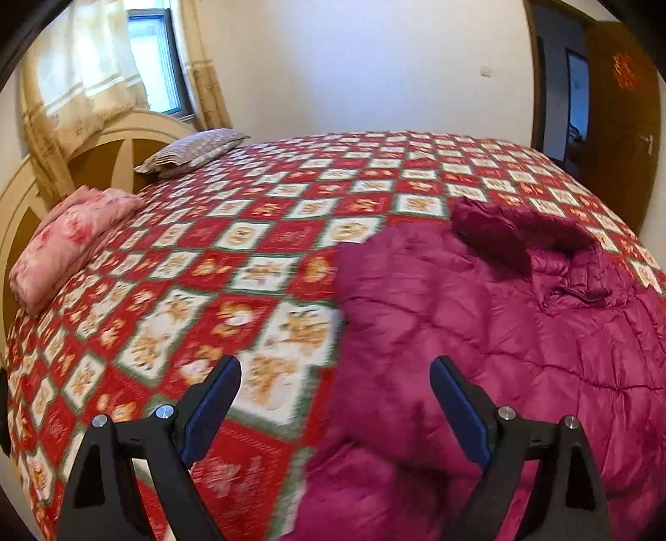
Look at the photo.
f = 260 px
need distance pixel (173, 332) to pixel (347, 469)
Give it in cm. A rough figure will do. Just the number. 26
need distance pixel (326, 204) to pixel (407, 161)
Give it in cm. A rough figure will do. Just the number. 32
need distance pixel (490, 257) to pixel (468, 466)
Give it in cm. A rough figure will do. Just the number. 22
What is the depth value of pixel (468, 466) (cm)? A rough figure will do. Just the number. 10
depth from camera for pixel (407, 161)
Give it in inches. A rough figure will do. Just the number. 25
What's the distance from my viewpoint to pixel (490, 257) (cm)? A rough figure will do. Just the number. 25
